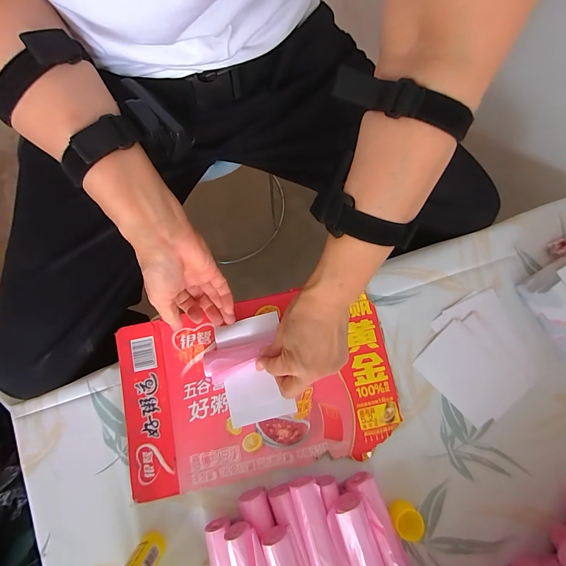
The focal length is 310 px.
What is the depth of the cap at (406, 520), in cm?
34.7
